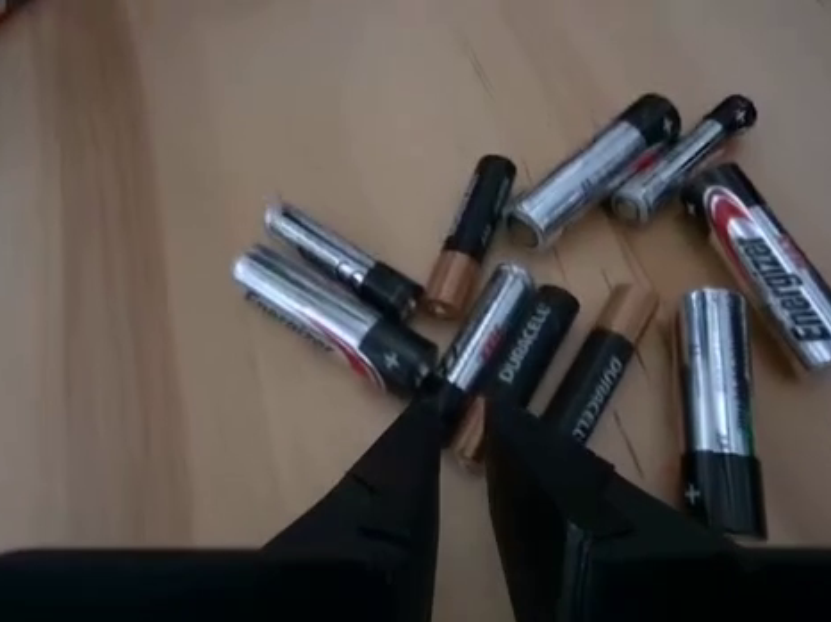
Work out how far the silver battery at (714, 368) is from the camera's viewpoint. Give it in cm. A rough figure will do. approximately 11 cm
The silver battery at (714, 368) — how long is it (cm)? A rough figure will do. approximately 3 cm
